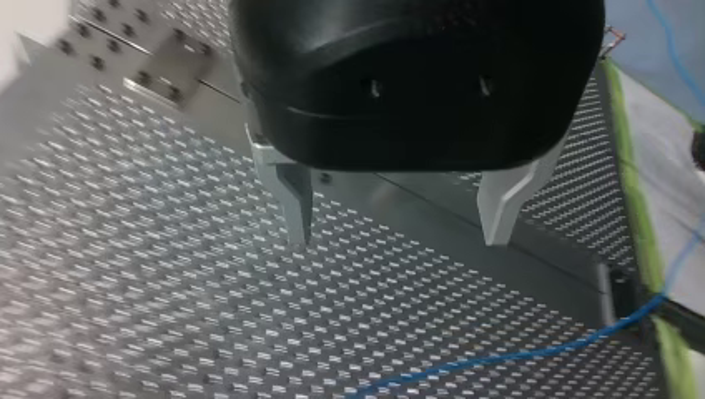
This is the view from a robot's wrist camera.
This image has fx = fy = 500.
Does the camera see the spot at pixel <639, 313> from a shorter distance than the spot at pixel <98, 378>? True or false?
false
Depth check: is the spot at pixel <311, 241> in front of the spot at pixel <649, 88> from the camera's point of view? True or false?
true
Roughly how far is the spot at pixel <413, 359> from the spot at pixel <611, 122> in the actual scene?
74.1 cm
How long would a straight line from the spot at pixel <639, 313> to the spot at pixel <98, 77> be?
70.7 cm
